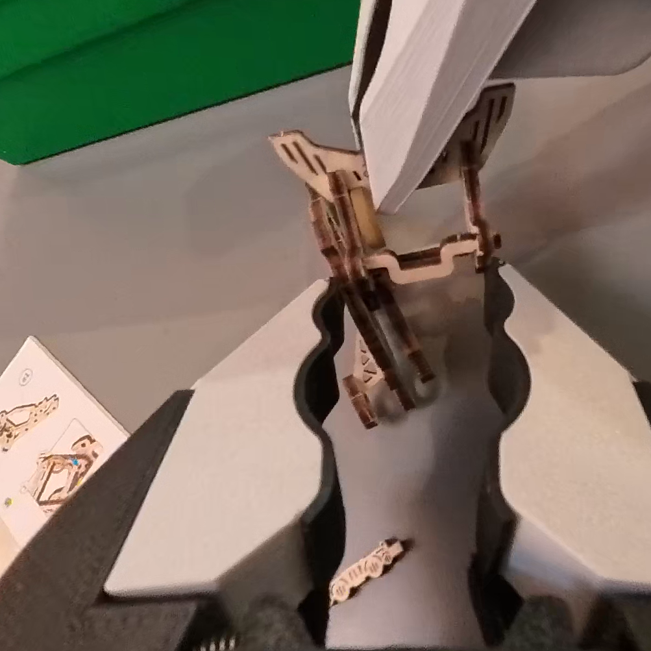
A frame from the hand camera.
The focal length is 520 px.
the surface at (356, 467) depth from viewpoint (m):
0.165
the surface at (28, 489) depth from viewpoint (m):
0.235
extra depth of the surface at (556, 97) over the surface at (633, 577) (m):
0.115
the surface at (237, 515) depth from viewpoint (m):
0.073
